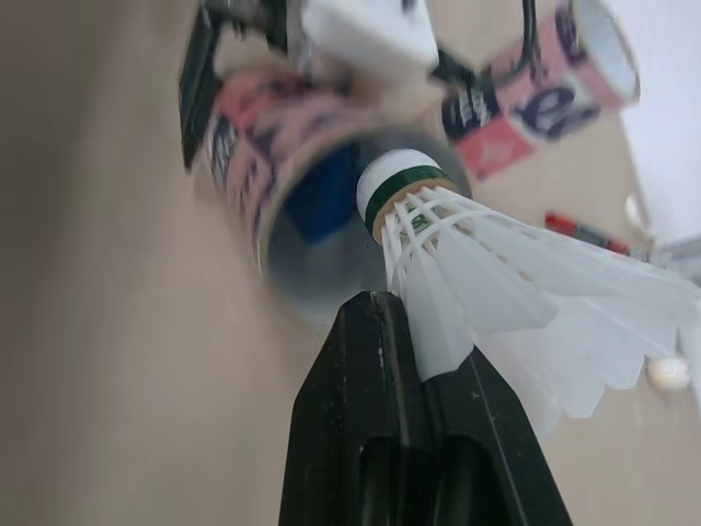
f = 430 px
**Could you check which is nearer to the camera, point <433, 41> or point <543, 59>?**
point <433, 41>

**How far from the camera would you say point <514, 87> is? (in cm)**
25.1cm

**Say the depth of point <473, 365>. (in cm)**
6.5cm

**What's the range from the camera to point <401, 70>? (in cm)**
14.3cm

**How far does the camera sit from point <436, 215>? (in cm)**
9.1cm

